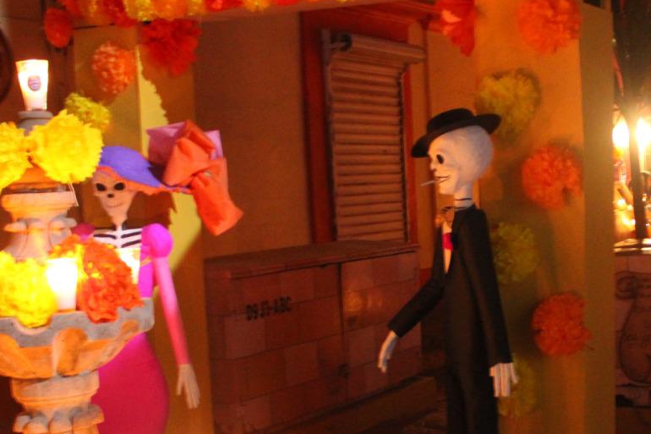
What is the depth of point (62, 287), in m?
3.775
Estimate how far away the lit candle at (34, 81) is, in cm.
399.4
